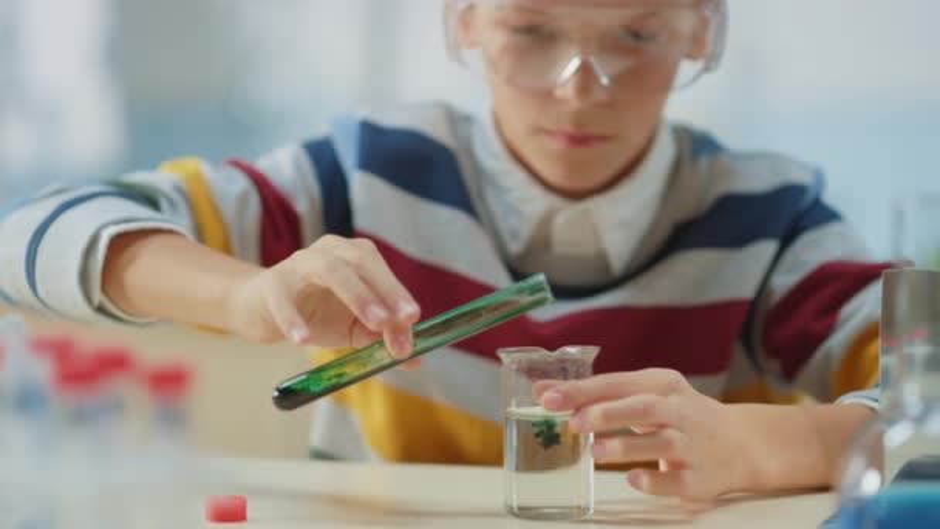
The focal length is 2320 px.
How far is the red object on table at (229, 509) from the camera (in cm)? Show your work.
Edge pixels: (205, 509), (247, 509)
Physical size ≈ 2.0 cm
Size in the image = 247 − 205 = 42 px
Distance from the camera = focal length × physical size ÷ size in the image = 2320 × 2.0 ÷ 42 = 110.5 cm
